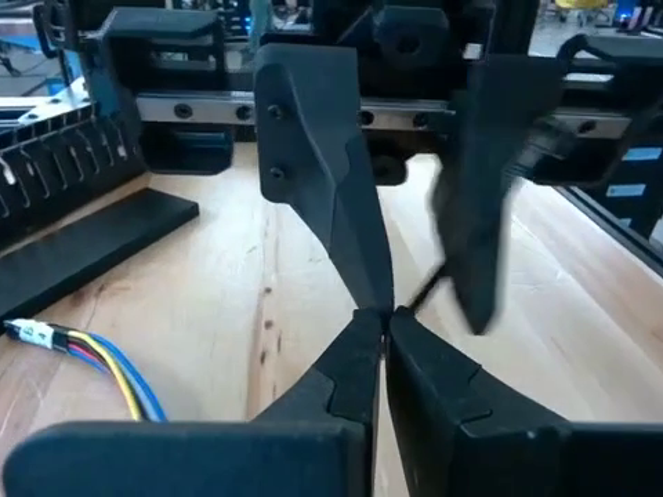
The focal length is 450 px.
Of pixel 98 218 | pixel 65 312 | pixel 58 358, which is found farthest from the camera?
pixel 98 218

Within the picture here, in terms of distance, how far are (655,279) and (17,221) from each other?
38.0 centimetres

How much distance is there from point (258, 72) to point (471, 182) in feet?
0.218

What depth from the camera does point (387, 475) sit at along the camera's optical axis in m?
0.156

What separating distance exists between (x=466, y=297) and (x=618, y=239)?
23.7 centimetres

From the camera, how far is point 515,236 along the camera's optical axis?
290 millimetres

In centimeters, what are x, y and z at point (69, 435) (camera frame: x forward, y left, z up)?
(3.5, 2.0, -1.5)

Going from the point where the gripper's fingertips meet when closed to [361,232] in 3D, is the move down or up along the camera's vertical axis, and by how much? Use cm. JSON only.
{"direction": "up", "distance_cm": 2.4}

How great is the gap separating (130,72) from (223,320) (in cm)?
12.3

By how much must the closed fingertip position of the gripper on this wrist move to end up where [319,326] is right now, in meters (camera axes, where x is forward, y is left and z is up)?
(0.110, 0.017, -0.018)

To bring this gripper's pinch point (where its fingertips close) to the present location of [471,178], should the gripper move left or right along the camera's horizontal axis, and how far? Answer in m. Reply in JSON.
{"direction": "right", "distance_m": 0.027}

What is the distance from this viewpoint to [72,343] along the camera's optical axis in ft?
0.656

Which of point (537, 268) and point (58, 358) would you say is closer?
point (58, 358)

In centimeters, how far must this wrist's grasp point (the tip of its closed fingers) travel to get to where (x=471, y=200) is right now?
4.3

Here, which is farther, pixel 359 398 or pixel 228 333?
pixel 228 333

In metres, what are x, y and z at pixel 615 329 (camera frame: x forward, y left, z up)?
(0.217, -0.140, -0.040)

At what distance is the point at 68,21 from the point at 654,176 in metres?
0.589

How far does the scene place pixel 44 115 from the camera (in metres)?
0.410

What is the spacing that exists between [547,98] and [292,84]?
7.6 cm

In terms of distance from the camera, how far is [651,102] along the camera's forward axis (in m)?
0.151

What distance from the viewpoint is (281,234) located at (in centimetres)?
29.0

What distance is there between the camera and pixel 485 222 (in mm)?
114

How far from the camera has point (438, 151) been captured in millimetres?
162

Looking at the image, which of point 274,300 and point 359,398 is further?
point 274,300

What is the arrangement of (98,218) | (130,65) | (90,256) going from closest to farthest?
(130,65) → (90,256) → (98,218)

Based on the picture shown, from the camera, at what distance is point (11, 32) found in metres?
1.583

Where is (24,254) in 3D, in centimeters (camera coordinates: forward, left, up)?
(25.3, 17.3, -0.4)
